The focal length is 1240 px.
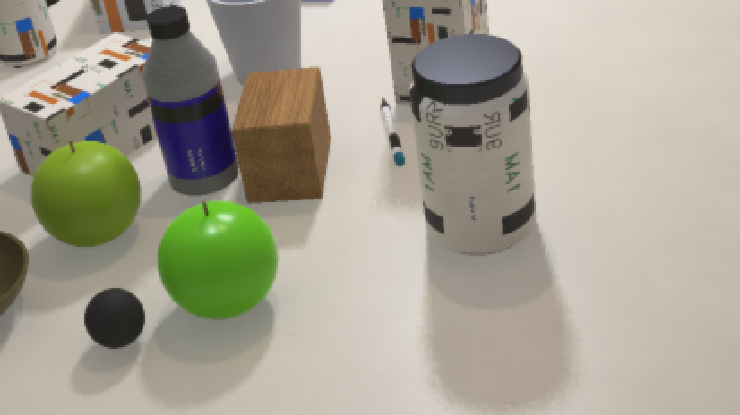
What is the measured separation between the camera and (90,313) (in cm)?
79.4

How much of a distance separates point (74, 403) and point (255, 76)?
1.015 ft

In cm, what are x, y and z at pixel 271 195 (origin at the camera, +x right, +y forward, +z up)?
(-7.5, 93.0, 0.9)

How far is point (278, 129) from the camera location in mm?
896

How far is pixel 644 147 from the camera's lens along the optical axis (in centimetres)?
93.4

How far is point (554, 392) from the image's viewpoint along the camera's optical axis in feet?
2.406

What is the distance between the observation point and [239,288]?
788 mm

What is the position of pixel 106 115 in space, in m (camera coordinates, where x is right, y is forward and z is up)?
(-0.212, 0.986, 0.074)

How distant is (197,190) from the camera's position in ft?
3.122

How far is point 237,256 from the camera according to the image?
0.783 meters

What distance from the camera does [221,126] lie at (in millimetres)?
935
